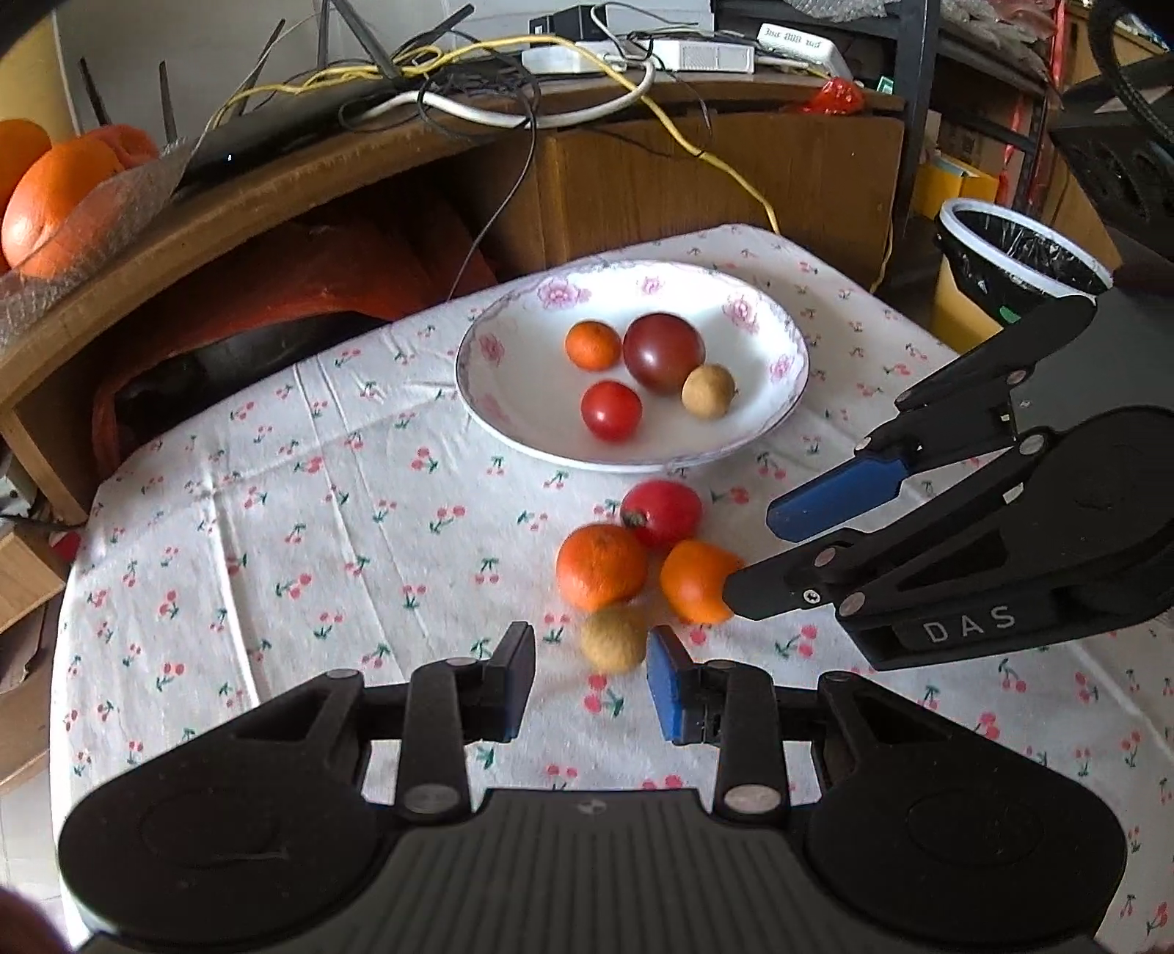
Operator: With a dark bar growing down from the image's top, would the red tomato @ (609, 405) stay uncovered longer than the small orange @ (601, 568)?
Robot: no
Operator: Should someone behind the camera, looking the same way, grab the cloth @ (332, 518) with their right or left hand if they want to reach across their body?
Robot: right
